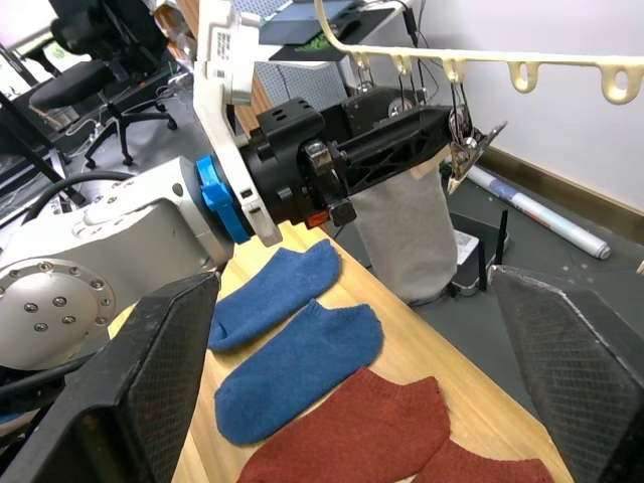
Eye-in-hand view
So how far away from us is the spot at pixel (512, 254) in this picture?
(A) 1.045 m
(B) 2.144 m
(A)
Tell me the distance from the camera to the spot at pixel (242, 330).
(A) 0.416 m
(B) 0.637 m
(C) 0.272 m
(A)
Is the camera more than 0.4 m away from the spot at pixel (460, 376)?
(A) Yes
(B) No
(B)
i need the depth for the spot at pixel (410, 19)
(A) 0.529 m
(B) 0.961 m
(B)
Which is closer to where the photo was taken from, the spot at pixel (317, 356) or the spot at pixel (616, 424)?
(A) the spot at pixel (616, 424)
(B) the spot at pixel (317, 356)
(A)
what is distance of the spot at pixel (182, 395) to the camera
(A) 0.041 m
(B) 0.076 m
(B)
